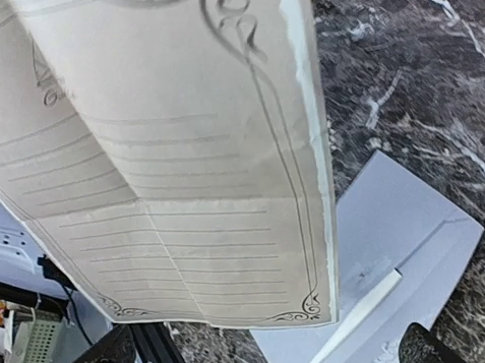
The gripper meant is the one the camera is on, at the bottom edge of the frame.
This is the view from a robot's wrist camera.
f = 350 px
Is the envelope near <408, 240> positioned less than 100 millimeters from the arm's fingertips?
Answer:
Nope
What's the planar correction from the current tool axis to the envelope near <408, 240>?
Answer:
112 millimeters to the right / 75 millimeters down
